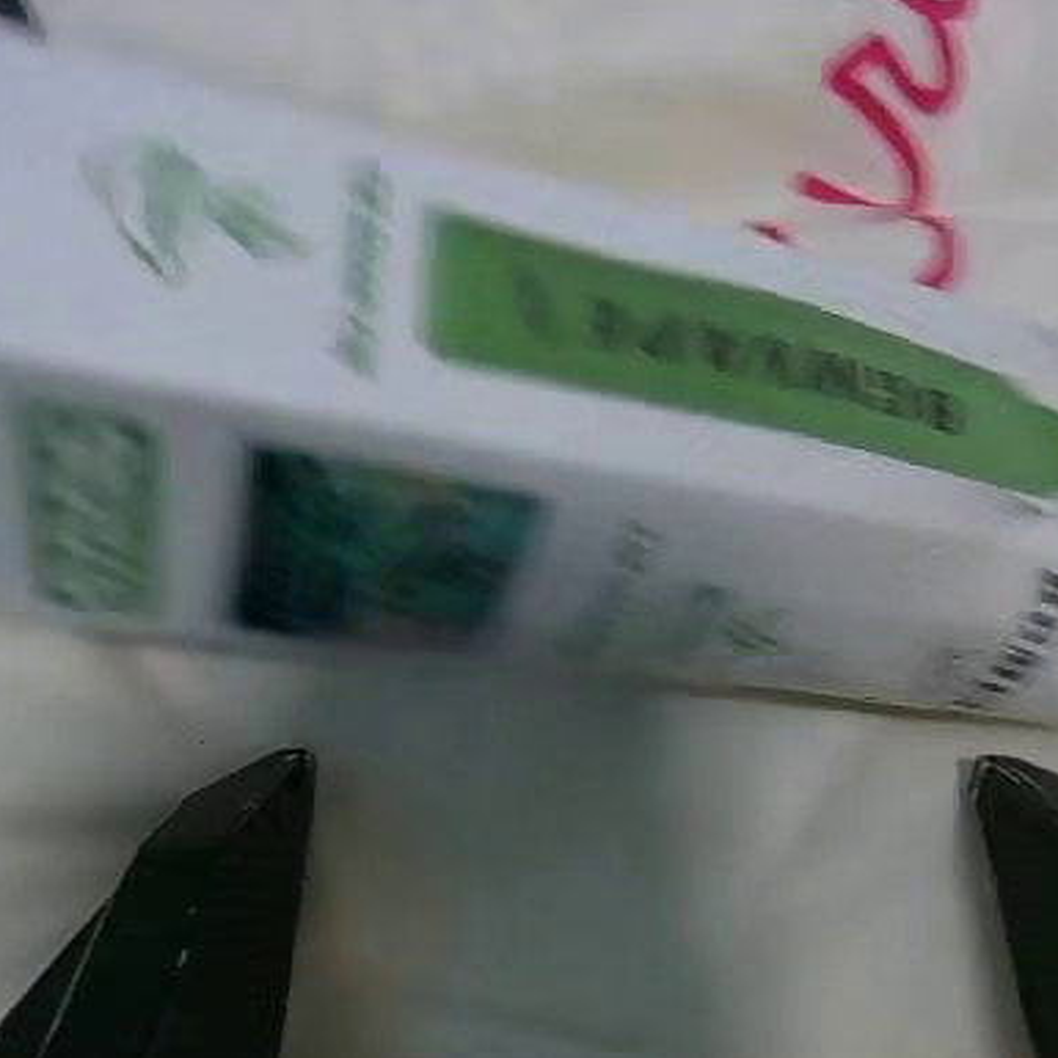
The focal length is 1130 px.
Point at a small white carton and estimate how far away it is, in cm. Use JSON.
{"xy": [210, 365], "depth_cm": 7.6}
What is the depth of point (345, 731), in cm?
10.8
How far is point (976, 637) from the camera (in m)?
0.107
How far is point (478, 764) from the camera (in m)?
0.110
